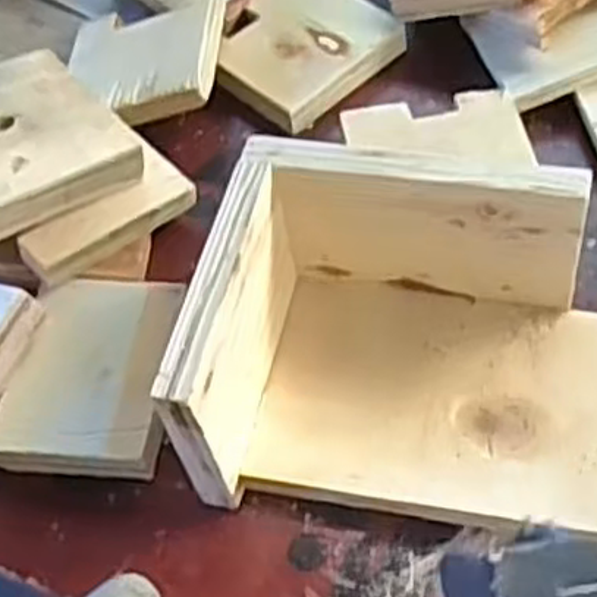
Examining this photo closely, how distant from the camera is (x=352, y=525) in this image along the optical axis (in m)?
0.402

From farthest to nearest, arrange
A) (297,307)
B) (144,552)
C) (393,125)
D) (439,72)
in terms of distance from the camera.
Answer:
(439,72) → (393,125) → (297,307) → (144,552)

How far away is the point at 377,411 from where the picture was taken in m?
0.414

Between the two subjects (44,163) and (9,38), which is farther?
(9,38)

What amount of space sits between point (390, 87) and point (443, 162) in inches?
7.28

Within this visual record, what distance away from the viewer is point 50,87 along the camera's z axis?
48.7 cm

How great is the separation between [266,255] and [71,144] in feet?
0.407

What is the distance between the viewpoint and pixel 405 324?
438mm

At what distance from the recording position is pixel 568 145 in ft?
1.657

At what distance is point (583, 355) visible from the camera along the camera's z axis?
1.357 feet

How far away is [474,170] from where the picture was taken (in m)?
0.381

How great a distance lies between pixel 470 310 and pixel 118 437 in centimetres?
16.5

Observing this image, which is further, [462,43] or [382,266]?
[462,43]

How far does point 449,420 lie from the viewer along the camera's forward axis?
0.408 meters

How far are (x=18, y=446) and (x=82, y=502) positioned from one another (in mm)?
37

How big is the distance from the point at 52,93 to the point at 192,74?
76mm

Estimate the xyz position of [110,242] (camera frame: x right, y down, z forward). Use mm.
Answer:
(-89, -27, 471)

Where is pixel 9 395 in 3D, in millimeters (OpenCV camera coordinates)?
(-127, 43, 438)

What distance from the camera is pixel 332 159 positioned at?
0.394 m

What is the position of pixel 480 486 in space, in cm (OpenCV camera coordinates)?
(7.4, 7.6, 38.9)

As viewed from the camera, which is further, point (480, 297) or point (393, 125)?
point (393, 125)

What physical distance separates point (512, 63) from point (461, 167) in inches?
6.14

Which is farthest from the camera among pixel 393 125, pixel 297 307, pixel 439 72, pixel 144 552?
pixel 439 72
